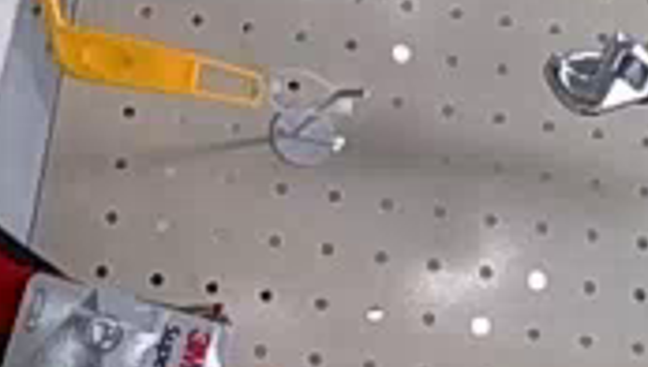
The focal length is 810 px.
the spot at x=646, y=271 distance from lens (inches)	18.4
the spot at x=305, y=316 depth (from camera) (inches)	16.7
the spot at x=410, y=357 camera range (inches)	17.0
